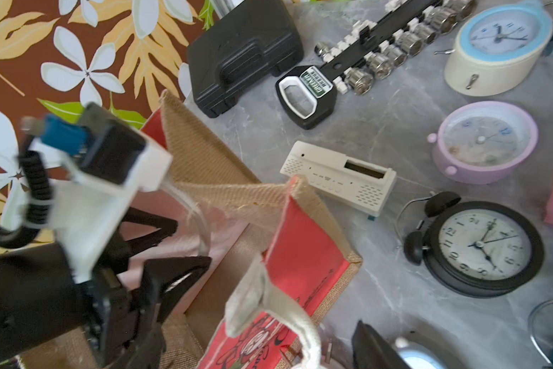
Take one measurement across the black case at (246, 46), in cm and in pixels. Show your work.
True size ≈ 22.3 cm
Endpoints: (191, 84), (291, 17)
Size in the image = sqrt((291 - 191)^2 + (84 - 17)^2) = 120 px
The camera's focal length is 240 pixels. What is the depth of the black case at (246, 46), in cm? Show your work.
Distance from the camera = focal length * true size / size in the image = 240 * 22.3 / 120 = 44.6 cm
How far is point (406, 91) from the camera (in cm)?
35.7
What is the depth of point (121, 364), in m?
0.072
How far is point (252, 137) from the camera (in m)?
0.467
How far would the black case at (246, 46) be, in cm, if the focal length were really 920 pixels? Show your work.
Distance from the camera = focal length * true size / size in the image = 920 * 22.3 / 120 = 171.0 cm
